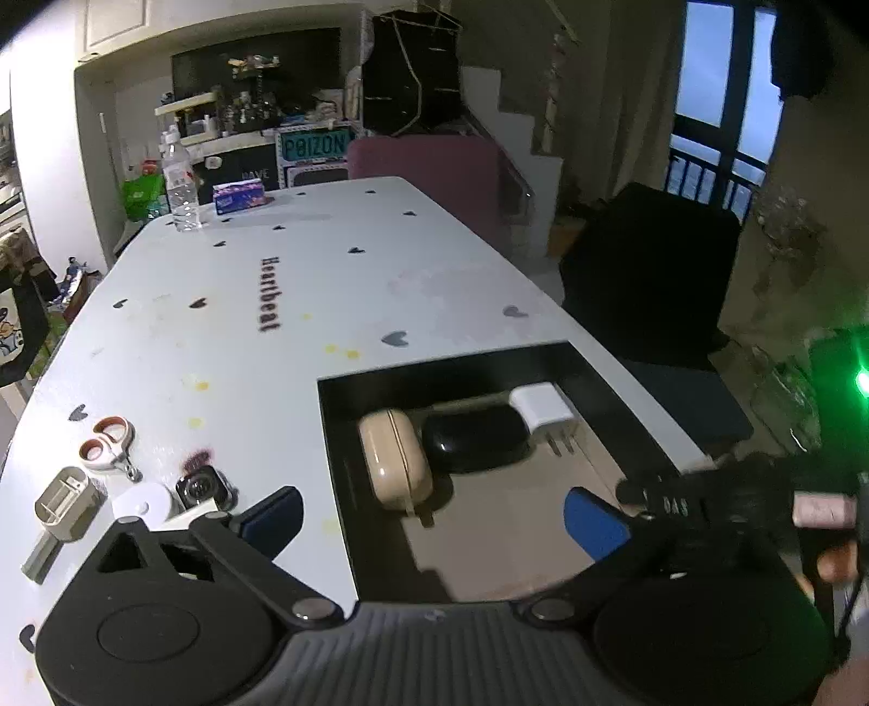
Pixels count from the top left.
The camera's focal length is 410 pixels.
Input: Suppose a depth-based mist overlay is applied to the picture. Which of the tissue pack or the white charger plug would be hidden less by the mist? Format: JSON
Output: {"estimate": "the white charger plug"}
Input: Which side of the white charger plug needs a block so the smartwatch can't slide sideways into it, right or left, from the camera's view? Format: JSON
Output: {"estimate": "left"}
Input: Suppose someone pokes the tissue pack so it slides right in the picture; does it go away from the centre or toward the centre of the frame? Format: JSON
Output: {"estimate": "toward the centre"}
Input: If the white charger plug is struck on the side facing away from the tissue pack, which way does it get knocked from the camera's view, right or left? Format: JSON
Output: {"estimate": "left"}
